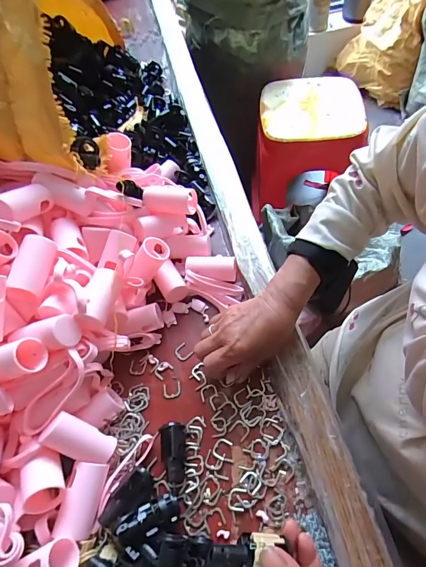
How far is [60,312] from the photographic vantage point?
0.359m

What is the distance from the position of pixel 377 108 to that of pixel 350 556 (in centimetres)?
181.3

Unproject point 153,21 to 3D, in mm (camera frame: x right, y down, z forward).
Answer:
(-120, -604, 861)

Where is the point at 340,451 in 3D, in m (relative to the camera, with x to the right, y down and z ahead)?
(0.127, 0.165, 0.308)

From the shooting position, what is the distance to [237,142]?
1.280 meters

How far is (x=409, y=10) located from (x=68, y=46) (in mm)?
1288

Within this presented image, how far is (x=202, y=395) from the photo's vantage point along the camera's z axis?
38.2cm

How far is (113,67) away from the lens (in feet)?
2.292

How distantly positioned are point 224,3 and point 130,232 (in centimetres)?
80.0

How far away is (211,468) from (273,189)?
2.825 ft

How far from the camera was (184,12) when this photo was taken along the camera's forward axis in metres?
1.267

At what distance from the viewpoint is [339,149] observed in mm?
877

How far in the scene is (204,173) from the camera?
54.8cm

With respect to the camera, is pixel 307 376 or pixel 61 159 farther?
pixel 61 159

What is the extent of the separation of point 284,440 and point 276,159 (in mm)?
798

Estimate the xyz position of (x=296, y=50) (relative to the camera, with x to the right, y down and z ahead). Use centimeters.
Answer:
(26.7, -69.7, 103.1)

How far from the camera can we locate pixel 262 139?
94.1cm

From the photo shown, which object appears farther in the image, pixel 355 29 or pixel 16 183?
pixel 355 29

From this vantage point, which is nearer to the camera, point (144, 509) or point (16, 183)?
point (144, 509)

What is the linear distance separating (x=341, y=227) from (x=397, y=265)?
544 mm

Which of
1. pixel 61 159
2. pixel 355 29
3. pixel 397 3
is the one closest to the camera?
pixel 61 159

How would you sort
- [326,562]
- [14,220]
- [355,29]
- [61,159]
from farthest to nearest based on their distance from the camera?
[355,29] → [61,159] → [14,220] → [326,562]

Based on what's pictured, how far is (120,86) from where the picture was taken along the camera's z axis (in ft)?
2.278
